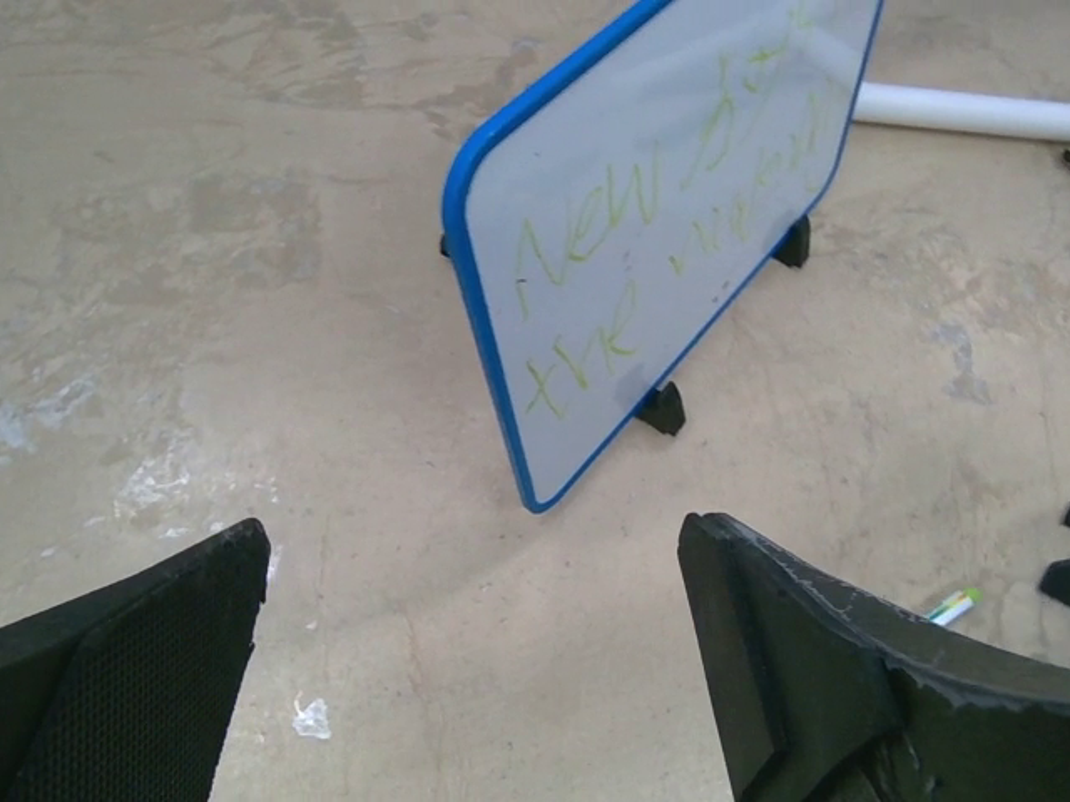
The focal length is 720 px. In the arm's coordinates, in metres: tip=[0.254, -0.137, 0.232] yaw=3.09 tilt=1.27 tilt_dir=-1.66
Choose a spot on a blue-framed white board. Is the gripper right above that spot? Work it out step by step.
Blue-framed white board: pixel (636, 182)
Going straight down, the gripper lands at: (448, 643)
Gap right in the image ≈ 0.055 m
Gap up in the image ≈ 0.142 m
Image right, in the arm's axes = (cos(yaw), sin(yaw)) = (cos(3.09), sin(3.09)) = (-0.999, 0.052)
Image up, in the arm's axes = (-sin(yaw), cos(yaw)) = (-0.052, -0.999)
Move = gap right × image right + gap up × image up = 0.055 × (-0.999, 0.052) + 0.142 × (-0.052, -0.999) = (-0.062, -0.139) m
New position = tip + move = (0.254, -0.137) + (-0.062, -0.139) = (0.192, -0.276) m
Length of the move = √((-0.062)² + (-0.139)²) = 0.152 m
Lined up (within 0.02 m)? 0.152 ≥ 0.02, so no
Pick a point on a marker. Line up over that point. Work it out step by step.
Marker: pixel (955, 605)
Going straight down, the gripper lands at: (448, 643)
Gap right in the image ≈ 0.271 m
Gap up in the image ≈ 0.024 m
Image right, in the arm's axes = (cos(yaw), sin(yaw)) = (cos(3.09), sin(3.09)) = (-0.999, 0.052)
Image up, in the arm's axes = (-sin(yaw), cos(yaw)) = (-0.052, -0.999)
Move = gap right × image right + gap up × image up = 0.271 × (-0.999, 0.052) + 0.024 × (-0.052, -0.999) = (-0.272, -0.010) m
New position = tip + move = (0.254, -0.137) + (-0.272, -0.010) = (-0.018, -0.147) m
Length of the move = √((-0.272)² + (-0.010)²) = 0.272 m
Already lined up (within 0.02 m)? 0.272 ≥ 0.02, so no
